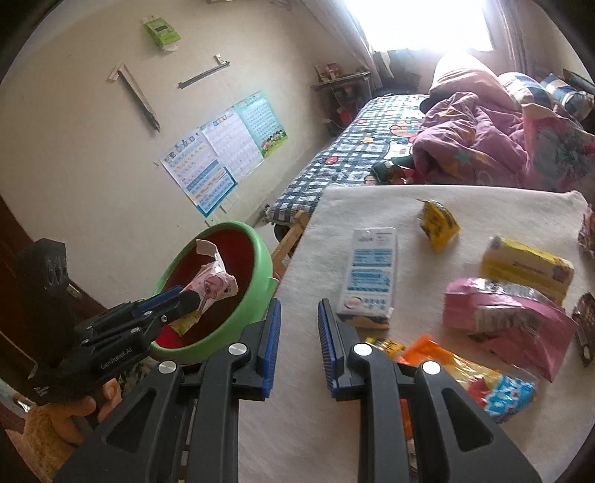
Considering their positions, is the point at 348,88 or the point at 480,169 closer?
the point at 480,169

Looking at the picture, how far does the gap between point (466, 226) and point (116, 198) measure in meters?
1.605

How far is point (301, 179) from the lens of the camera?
1.146m

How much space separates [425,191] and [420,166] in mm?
594

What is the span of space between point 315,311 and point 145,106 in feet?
5.268

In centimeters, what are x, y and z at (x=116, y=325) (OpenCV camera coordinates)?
(-16.9, 6.9, 15.4)

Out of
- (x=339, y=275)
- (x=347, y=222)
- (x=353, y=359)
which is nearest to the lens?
(x=353, y=359)

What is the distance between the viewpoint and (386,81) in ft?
6.473

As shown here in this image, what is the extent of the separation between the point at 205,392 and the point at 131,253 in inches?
61.48

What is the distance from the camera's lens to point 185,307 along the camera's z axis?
165mm

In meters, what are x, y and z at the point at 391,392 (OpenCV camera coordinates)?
(0.028, 0.042, 0.054)

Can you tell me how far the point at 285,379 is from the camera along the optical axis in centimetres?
22.0

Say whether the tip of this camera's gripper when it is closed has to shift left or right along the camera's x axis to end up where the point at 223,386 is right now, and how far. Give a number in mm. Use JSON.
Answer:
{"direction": "left", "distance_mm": 24}

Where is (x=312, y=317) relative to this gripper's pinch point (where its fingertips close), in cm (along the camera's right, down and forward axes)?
(1.7, 4.1, 13.0)

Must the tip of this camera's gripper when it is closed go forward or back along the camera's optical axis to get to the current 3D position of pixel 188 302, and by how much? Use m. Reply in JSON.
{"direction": "forward", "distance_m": 0.040}

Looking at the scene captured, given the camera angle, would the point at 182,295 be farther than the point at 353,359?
Yes

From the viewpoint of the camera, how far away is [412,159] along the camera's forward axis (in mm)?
841

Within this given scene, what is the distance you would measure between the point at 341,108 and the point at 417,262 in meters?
2.828

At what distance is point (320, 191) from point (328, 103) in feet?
7.051

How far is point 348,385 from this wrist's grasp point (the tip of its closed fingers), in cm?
6.8

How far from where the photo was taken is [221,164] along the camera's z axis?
5.324ft

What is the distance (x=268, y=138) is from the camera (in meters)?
1.926

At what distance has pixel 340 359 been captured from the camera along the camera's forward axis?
0.073m

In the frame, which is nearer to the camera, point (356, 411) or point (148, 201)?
point (356, 411)

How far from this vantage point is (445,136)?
65.6 centimetres

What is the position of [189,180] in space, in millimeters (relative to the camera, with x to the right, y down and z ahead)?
(-768, -504, 1443)

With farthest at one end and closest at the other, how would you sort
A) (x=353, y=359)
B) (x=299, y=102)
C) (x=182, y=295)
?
(x=299, y=102) > (x=182, y=295) > (x=353, y=359)
